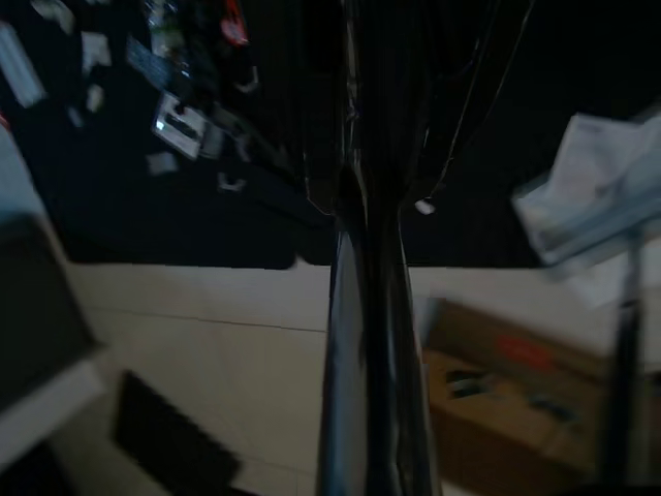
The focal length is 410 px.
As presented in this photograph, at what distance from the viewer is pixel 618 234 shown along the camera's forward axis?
58.9 centimetres

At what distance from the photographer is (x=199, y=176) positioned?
0.848 m

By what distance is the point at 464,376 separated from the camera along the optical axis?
0.768 metres

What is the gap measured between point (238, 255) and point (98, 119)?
1.397ft

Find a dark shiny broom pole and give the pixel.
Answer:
[371,361]

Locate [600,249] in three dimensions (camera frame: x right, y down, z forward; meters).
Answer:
(0.402, -0.005, 0.606)

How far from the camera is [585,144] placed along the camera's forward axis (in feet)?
1.841

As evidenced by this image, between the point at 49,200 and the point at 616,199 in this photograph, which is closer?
the point at 616,199

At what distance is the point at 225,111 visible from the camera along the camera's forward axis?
744mm

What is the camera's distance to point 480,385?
2.470 ft

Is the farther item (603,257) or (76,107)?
(76,107)

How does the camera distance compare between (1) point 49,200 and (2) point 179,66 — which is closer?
(2) point 179,66

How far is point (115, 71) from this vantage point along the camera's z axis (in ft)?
2.690

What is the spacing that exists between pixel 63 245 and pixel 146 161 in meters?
0.489

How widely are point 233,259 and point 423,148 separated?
861 millimetres

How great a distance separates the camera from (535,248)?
644 millimetres

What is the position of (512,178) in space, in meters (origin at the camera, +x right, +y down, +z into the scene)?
(0.275, -0.113, 0.617)

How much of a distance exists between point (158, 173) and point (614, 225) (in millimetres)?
848
